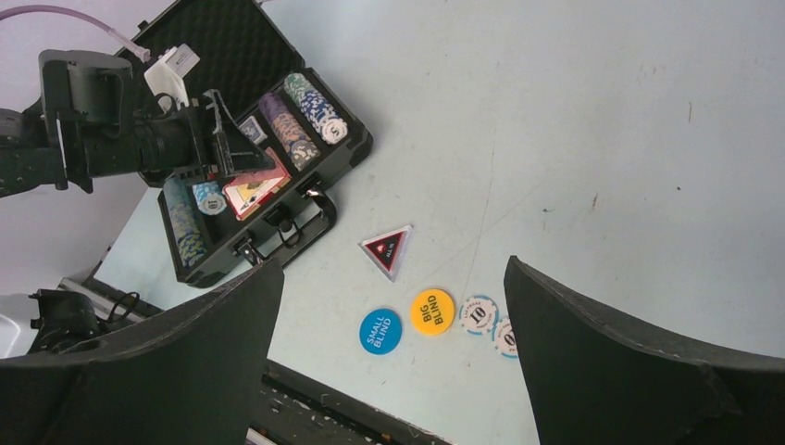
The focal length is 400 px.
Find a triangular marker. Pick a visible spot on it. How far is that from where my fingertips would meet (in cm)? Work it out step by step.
Where the fingertips would meet: at (391, 268), depth ~ 14.9 cm
Triangular marker: at (382, 247), depth ~ 49.5 cm
Forward = object depth - fingertip depth = 49.5 - 14.9 = 34.6 cm
Right of the fingertips ~ -1.4 cm
Down from the fingertips ~ 1.4 cm
Distance = sqrt(forward**2 + right**2 + down**2) = sqrt(34.6**2 + (-1.4)**2 + 1.4**2) = 34.7 cm
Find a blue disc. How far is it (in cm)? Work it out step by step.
Position in the image: (380, 328)
Opposite edges: (380, 309), (380, 354)
Size in the image = 354 - 309 = 45 px
Actual size ~ 4.9 cm
Depth = focal length * actual size / size in the image = 400 * 4.9 / 45 = 43.6 cm
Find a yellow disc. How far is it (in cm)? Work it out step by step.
Position in the image: (431, 306)
Opposite edges: (432, 289), (432, 335)
Size in the image = 335 - 289 = 46 px
Actual size ~ 4.9 cm
Depth = focal length * actual size / size in the image = 400 * 4.9 / 46 = 42.6 cm
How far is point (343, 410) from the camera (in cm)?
42.7
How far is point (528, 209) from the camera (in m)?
0.443
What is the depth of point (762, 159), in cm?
37.1
